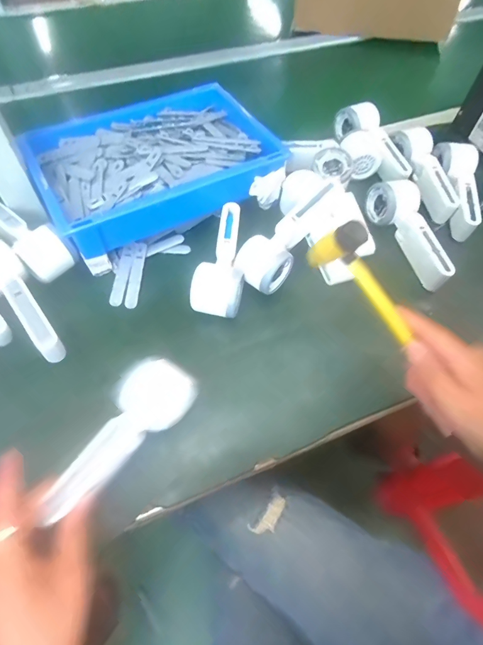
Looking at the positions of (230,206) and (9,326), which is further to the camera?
(230,206)

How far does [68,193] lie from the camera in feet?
1.656

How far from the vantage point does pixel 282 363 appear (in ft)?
1.512

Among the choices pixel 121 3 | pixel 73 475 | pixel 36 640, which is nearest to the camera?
pixel 36 640

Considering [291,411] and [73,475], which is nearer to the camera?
[73,475]

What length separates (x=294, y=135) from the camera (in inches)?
46.36

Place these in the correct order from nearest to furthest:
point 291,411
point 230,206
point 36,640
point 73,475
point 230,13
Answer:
point 36,640
point 73,475
point 291,411
point 230,206
point 230,13

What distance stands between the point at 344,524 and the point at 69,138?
616 mm

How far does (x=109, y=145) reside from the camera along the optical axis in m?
0.533

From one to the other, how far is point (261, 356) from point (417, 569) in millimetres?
311

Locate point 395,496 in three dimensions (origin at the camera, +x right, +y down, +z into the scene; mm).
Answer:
(379, 427, 980)

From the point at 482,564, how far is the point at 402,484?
0.692 feet

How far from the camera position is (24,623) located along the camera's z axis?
27.4cm

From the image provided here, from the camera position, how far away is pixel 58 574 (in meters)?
0.295

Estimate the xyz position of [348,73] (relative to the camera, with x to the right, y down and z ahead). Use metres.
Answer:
(0.266, -0.620, 0.996)

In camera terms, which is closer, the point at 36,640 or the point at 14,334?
the point at 36,640

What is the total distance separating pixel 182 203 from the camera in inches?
21.31

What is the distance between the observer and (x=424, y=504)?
945 millimetres

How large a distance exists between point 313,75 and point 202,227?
729mm

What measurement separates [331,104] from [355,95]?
6.5 cm

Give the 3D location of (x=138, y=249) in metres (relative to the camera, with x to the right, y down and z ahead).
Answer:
(-0.135, -0.096, 0.525)

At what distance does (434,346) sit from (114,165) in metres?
0.441

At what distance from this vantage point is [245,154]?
0.553 metres
